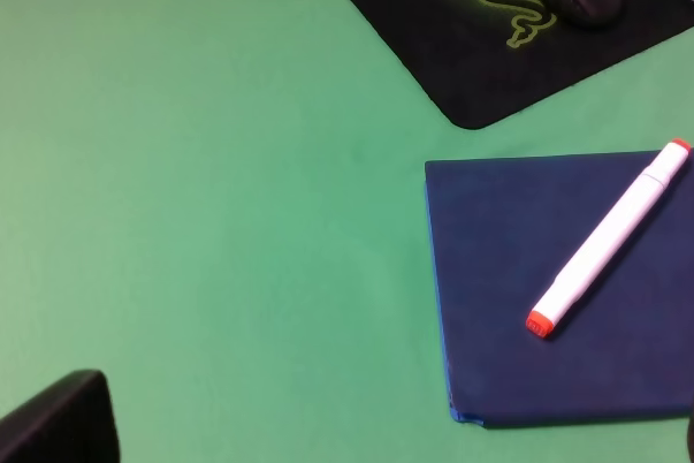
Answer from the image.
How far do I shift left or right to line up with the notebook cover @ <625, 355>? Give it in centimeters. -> 12.7 cm to the right
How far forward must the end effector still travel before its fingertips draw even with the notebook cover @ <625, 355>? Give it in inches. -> 8.2 in
